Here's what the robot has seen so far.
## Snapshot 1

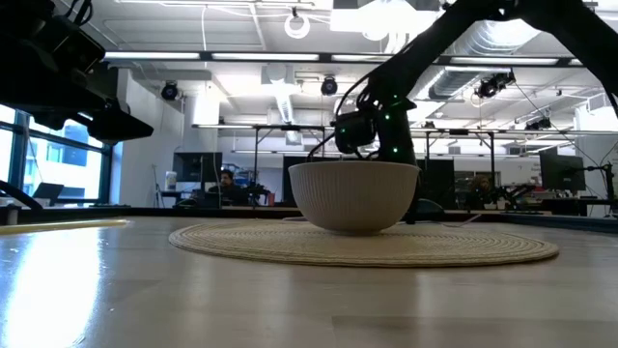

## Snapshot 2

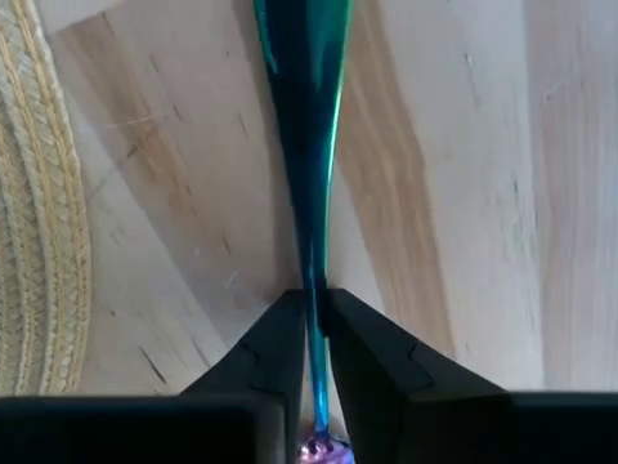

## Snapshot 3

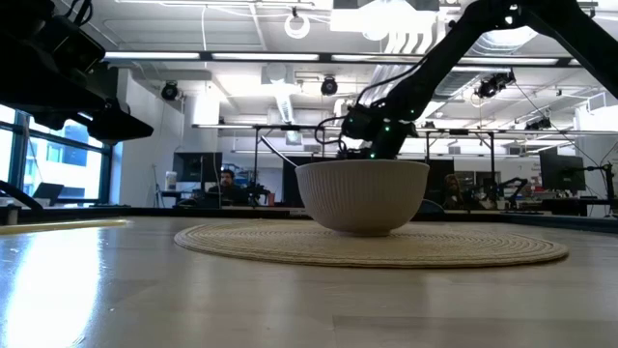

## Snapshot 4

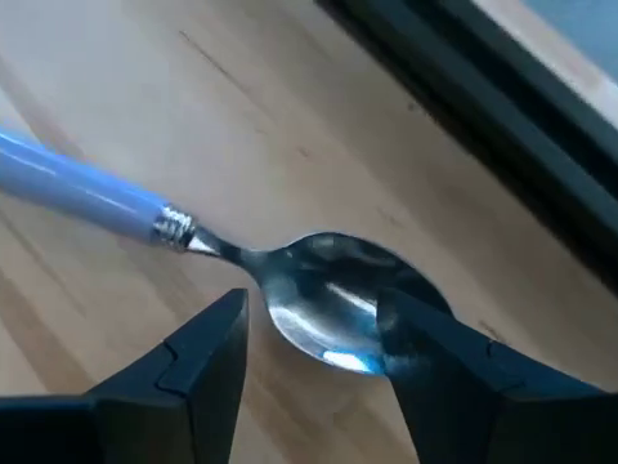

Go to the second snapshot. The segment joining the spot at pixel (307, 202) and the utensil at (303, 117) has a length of 1.9 centimetres.
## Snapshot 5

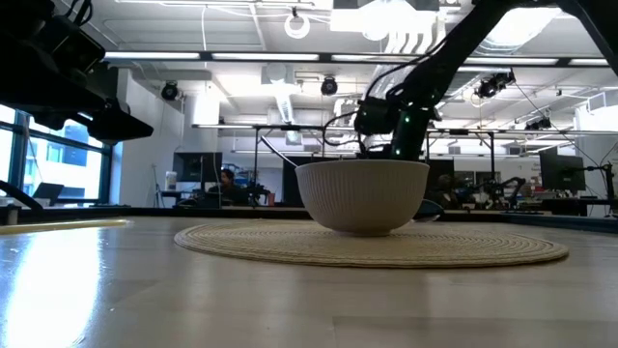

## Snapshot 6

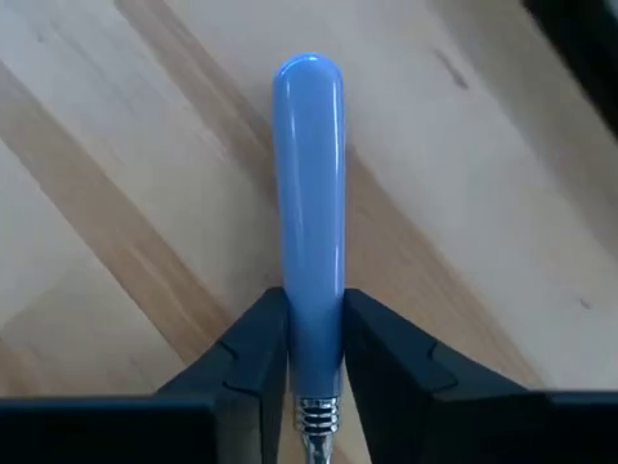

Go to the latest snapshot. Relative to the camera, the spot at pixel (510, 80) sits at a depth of 12.1 centimetres.
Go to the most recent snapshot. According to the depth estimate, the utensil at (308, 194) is 9.0 centimetres from the camera.
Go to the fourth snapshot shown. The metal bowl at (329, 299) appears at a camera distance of 10.8 centimetres.
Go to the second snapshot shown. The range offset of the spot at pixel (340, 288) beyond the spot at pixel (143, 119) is 2.7 centimetres.
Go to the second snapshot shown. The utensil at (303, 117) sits 8.3 centimetres from the camera.
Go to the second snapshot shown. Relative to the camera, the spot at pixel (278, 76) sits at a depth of 7.8 centimetres.
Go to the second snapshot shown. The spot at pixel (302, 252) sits 9.8 centimetres from the camera.
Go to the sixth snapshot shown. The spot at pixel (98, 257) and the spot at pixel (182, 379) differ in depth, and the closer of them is the spot at pixel (182, 379).
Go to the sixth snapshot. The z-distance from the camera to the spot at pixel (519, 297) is 12.1 centimetres.
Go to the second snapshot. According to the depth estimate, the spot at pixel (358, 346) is 7.7 centimetres from the camera.
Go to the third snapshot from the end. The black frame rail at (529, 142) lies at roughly 10.5 centimetres from the camera.
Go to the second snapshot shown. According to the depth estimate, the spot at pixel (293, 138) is 8.4 centimetres from the camera.
